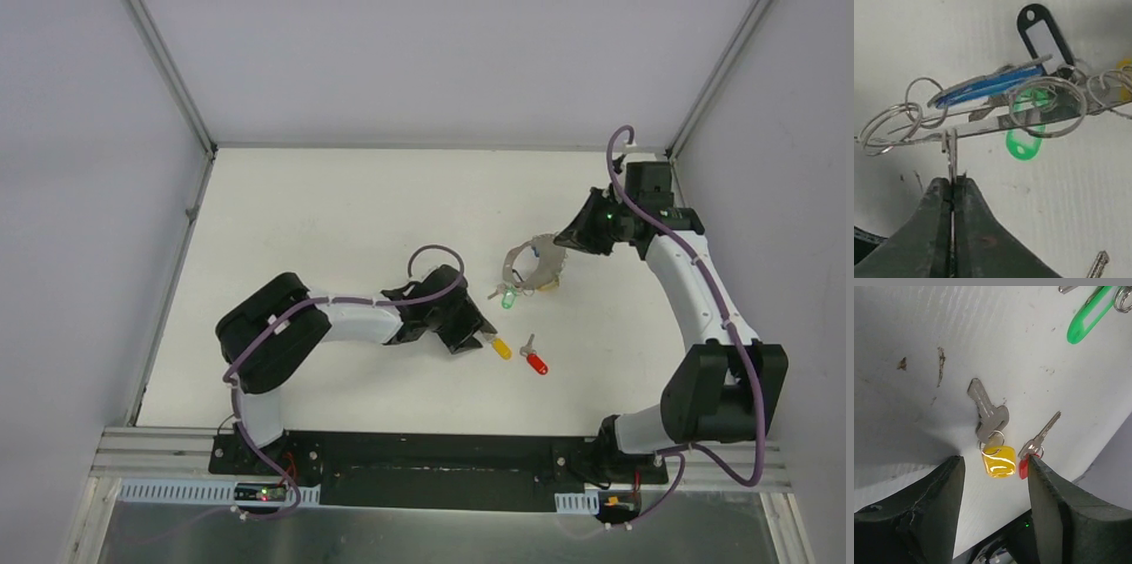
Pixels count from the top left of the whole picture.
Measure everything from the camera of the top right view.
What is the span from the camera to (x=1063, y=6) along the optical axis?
298 millimetres

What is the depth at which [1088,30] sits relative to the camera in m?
0.30

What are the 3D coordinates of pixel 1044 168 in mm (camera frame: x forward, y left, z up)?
(339, -32, -19)

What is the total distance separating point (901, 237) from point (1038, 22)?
0.23 m

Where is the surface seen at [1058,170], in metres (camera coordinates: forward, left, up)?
(0.334, -0.040, -0.019)

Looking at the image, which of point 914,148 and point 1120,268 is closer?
point 1120,268

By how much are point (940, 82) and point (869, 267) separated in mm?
281

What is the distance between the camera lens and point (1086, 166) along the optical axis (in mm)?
323

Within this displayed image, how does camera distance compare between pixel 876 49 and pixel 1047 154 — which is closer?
pixel 1047 154

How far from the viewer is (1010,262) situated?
0.09 meters

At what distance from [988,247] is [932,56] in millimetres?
275

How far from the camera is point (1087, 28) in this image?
29.5 centimetres

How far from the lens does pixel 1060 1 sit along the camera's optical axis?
0.981 feet

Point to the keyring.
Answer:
(1050, 109)

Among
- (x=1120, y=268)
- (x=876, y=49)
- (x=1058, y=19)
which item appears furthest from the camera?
(x=876, y=49)

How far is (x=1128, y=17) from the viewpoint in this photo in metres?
0.28

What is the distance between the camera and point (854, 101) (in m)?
0.41

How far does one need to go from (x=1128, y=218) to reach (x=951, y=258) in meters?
0.24
